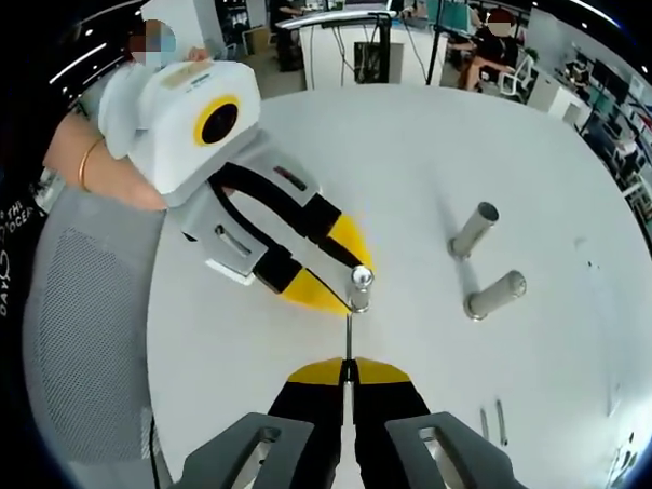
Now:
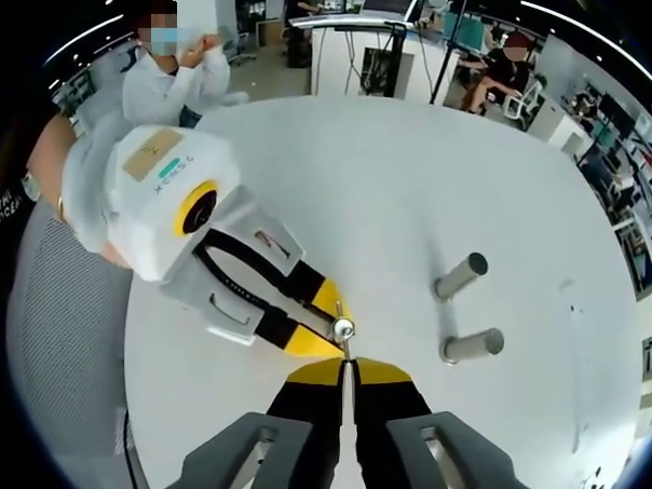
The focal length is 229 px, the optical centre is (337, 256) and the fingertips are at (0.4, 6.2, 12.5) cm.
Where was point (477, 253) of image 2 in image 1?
[486, 202]
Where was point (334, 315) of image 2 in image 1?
[353, 254]
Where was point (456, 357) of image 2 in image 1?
[481, 311]
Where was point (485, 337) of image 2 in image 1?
[507, 278]
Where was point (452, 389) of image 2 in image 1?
[479, 347]
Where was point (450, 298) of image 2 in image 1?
[467, 255]
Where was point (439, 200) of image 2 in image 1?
[445, 166]
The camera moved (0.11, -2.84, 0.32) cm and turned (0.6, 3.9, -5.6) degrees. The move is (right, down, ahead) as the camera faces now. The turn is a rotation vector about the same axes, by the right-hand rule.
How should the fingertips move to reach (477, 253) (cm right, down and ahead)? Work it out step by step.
Match in image 1: (486, 202)
Lens distortion: too large to triangulate
Depth ≈ 15.1 cm
Right of the camera ≈ 10.7 cm
Down from the camera ≈ -0.3 cm
Offset = (right, down, depth) - fingertips = (10.7, -0.3, 15.1) - (0.4, 6.2, 12.5) = (10.3, -6.5, 2.6) cm
Would closing now pinch that exact spot? no
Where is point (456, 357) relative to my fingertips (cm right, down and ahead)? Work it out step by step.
Match in image 1: (481, 311)
Lens distortion: too large to triangulate
Depth ≈ 15.9 cm
Right of the camera ≈ 9.9 cm
Down from the camera ≈ 8.5 cm
Offset = (right, down, depth) - fingertips = (9.9, 8.5, 15.9) - (0.4, 6.2, 12.5) = (9.5, 2.3, 3.4) cm
Would closing now pinch that exact spot? no
